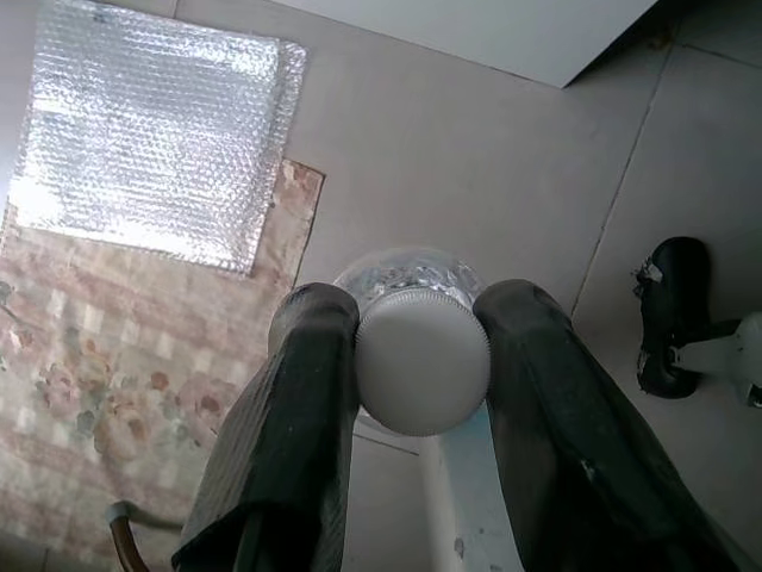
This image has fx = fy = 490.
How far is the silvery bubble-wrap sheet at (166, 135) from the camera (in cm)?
60.4
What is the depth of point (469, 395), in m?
0.087
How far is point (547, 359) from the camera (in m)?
0.069
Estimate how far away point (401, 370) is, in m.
0.087
